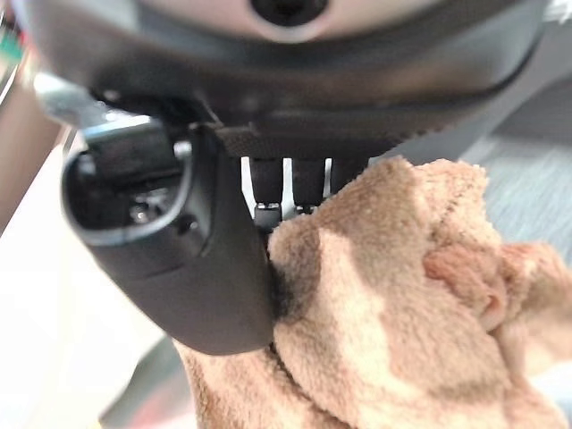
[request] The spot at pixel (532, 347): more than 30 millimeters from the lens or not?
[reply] Yes.
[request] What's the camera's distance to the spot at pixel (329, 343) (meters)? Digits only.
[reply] 0.075
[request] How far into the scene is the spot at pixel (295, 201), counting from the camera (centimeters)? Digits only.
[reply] 13.0
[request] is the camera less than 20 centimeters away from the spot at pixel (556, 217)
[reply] Yes.
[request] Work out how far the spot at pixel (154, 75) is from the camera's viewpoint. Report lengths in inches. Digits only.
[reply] 2.0
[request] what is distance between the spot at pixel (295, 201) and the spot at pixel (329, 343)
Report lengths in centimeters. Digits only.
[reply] 7.1
